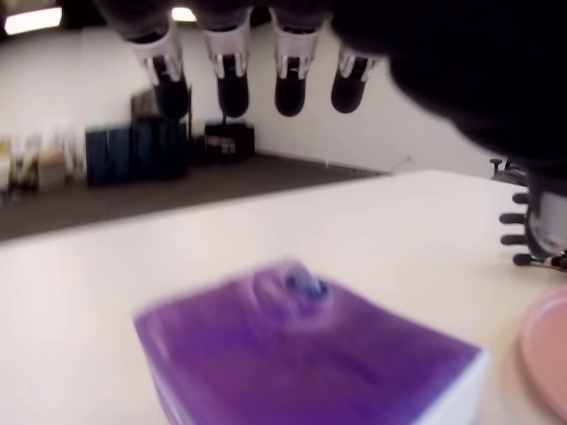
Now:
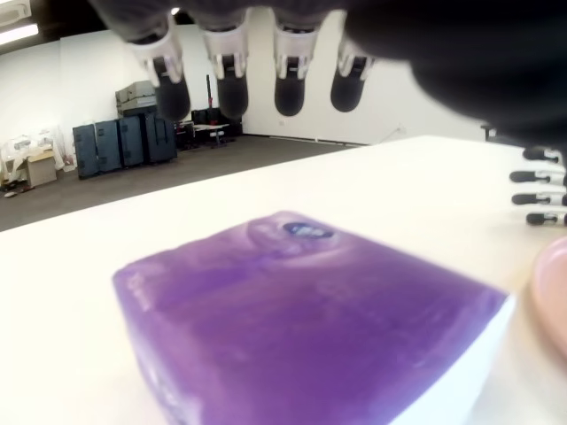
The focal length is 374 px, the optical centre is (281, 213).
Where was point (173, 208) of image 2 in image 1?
[179, 232]
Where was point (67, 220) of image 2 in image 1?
[76, 235]
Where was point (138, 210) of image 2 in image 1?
[146, 231]
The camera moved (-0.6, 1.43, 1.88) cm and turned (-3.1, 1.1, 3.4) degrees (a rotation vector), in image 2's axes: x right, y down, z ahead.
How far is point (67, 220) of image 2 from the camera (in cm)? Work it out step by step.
In image 1: (76, 235)
Lens distortion: too large to triangulate
Estimated depth ≈ 45.2 cm
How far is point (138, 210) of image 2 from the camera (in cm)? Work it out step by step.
In image 1: (146, 231)
Lens distortion: too large to triangulate
Estimated depth ≈ 47.7 cm
